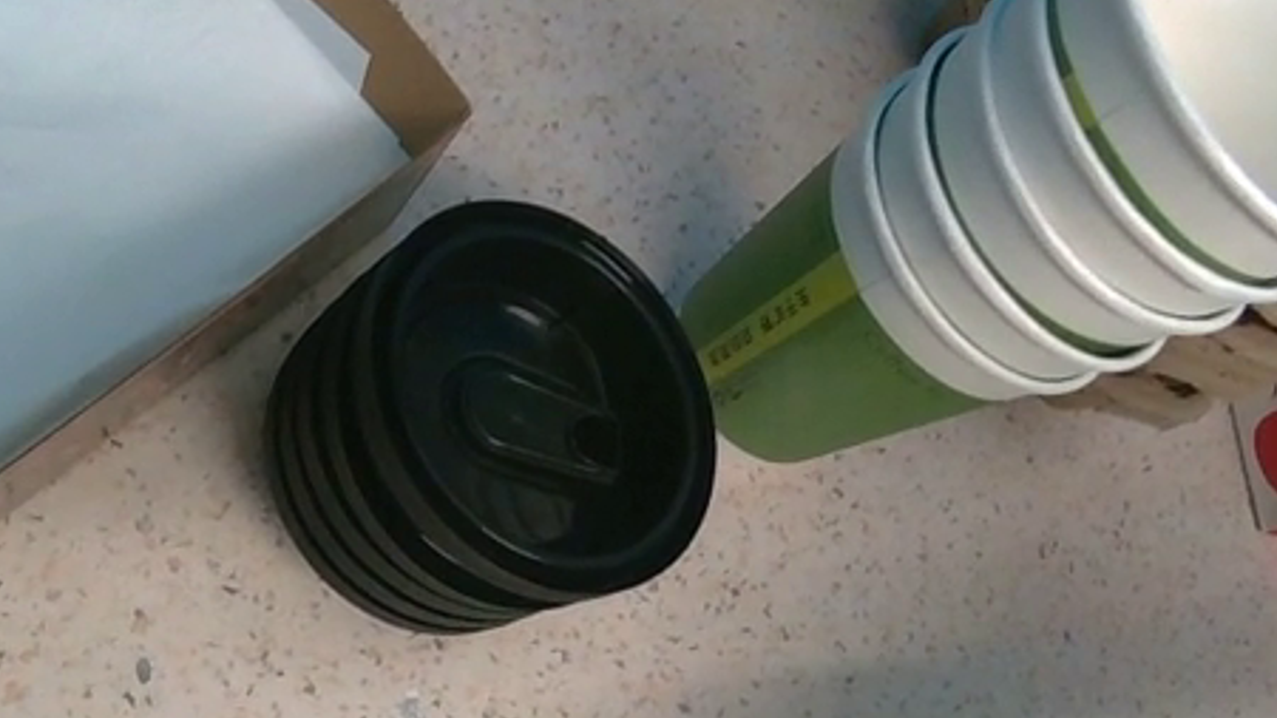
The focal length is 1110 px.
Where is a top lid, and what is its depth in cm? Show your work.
Location: (532, 370)
Edge pixels: (469, 207), (598, 594)
Apparent size = sqrt((598 - 469)^2 + (594 - 207)^2) = 408 px
Physical size: about 8.9 cm
Distance from the camera = focal length * physical size / apparent size = 1110 * 8.9 / 408 = 24.2 cm
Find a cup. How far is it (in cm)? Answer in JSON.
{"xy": [1224, 92], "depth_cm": 24.7}
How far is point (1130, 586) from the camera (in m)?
0.429
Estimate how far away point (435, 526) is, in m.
0.222
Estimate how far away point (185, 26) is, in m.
0.273
